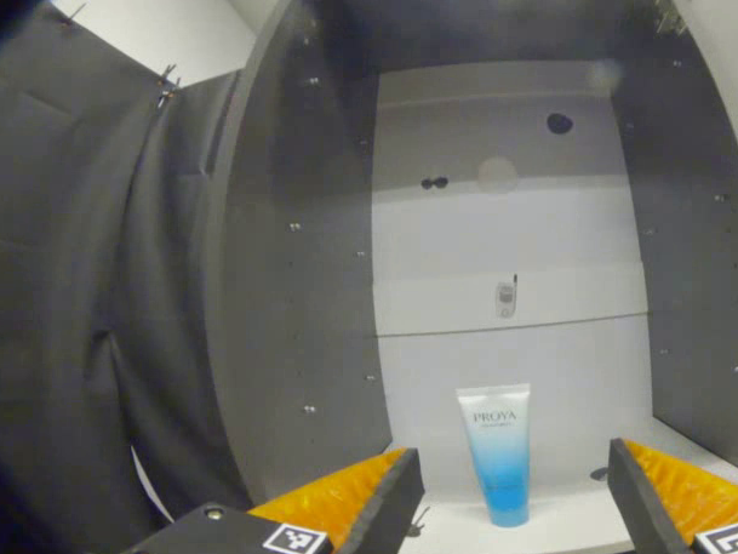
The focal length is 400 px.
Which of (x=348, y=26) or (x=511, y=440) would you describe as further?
(x=348, y=26)

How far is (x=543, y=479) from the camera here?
1.072ft

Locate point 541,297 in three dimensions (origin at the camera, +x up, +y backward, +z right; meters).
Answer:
(-0.032, -0.472, 0.225)

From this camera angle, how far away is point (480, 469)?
268 mm

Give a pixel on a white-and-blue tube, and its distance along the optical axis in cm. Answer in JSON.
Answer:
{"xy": [497, 456], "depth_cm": 25.9}

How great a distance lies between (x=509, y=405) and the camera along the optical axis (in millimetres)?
260

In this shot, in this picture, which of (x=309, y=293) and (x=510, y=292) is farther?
(x=510, y=292)

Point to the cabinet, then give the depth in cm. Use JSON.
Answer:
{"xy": [299, 226], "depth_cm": 37.2}

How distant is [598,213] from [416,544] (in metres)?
0.509

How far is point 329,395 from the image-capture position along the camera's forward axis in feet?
1.255

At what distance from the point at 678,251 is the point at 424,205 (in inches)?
13.79

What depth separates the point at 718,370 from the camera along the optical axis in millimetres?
238

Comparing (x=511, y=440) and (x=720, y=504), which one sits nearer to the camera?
(x=720, y=504)

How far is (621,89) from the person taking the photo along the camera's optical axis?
41.4cm

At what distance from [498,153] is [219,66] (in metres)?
2.083

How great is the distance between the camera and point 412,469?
0.145 meters

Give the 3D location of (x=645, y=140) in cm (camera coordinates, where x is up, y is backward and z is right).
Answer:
(20.1, -36.2, 32.9)

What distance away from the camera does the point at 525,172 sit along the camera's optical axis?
0.509 meters

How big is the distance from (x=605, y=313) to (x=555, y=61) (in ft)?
1.599
